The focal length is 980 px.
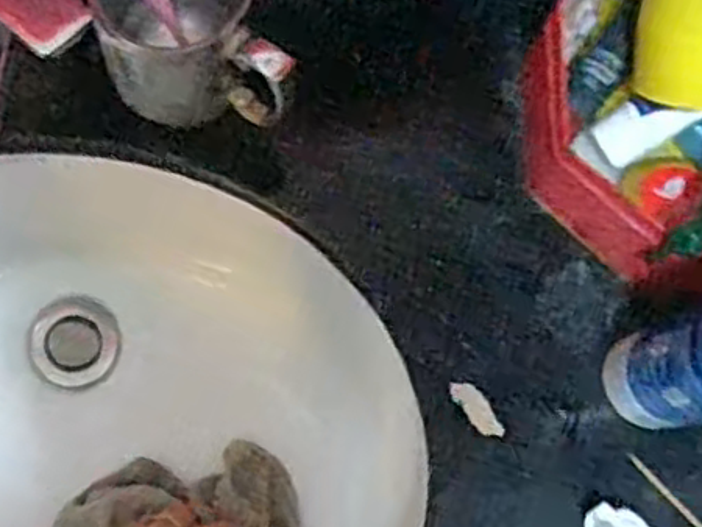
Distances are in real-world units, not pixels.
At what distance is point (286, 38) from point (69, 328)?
25.5 centimetres

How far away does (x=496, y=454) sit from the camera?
512 millimetres

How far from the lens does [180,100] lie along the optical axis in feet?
1.607

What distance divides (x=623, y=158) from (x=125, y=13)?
0.265 meters

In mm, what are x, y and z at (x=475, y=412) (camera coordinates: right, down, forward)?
(63, 77, 513)

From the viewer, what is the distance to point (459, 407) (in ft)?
1.689

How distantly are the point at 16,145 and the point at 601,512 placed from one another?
34.2cm

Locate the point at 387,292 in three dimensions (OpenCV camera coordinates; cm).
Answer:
(1.9, 1.6, 54.5)

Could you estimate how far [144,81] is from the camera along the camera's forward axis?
0.475 metres

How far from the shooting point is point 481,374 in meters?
0.521

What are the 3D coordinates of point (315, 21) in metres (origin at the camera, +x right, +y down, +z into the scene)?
(-0.020, -0.134, 0.549)

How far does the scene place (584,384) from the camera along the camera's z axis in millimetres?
526

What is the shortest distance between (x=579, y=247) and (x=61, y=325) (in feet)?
1.129

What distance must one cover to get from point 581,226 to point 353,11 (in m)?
0.172

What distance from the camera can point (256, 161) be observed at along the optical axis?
1.827 ft

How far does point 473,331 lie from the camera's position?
53.0cm

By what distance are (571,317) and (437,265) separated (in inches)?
2.99

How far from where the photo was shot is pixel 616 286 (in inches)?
20.77
